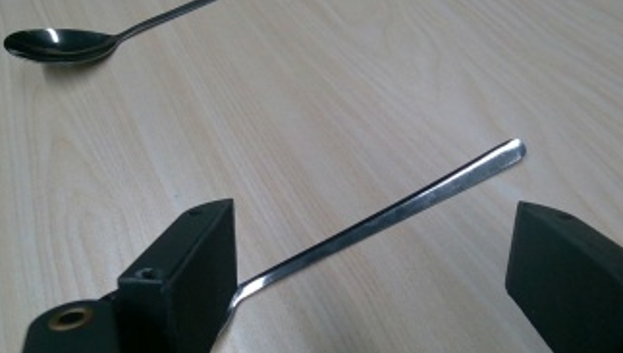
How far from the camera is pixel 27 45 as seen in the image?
230mm

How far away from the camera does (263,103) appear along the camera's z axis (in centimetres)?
21.1

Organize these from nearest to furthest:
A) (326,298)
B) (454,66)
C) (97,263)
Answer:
(326,298), (97,263), (454,66)

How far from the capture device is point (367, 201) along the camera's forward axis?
0.176 meters

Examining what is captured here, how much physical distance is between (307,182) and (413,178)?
46 millimetres

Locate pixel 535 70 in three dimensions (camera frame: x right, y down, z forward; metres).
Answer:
(0.109, -0.052, 0.200)

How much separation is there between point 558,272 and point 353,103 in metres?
0.138

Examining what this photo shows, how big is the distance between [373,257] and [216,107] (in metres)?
0.110

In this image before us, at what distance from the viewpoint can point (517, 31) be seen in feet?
0.706

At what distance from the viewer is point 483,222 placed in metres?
0.164

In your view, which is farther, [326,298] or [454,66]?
[454,66]

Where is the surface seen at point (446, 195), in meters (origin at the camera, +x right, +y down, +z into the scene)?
(0.056, 0.008, 0.172)

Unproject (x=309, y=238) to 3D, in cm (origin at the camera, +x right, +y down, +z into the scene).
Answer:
(-0.1, 2.5, 17.0)

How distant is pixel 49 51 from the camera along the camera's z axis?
0.761ft

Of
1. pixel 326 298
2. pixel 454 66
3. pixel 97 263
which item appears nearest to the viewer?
pixel 326 298

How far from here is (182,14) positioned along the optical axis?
260 millimetres

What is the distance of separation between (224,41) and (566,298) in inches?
8.34

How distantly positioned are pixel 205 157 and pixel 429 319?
121 mm

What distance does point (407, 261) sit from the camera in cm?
16.0

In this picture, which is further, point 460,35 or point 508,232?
point 460,35

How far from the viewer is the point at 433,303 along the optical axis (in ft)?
0.493

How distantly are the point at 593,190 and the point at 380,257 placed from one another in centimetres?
9.2

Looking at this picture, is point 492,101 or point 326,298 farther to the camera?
point 492,101
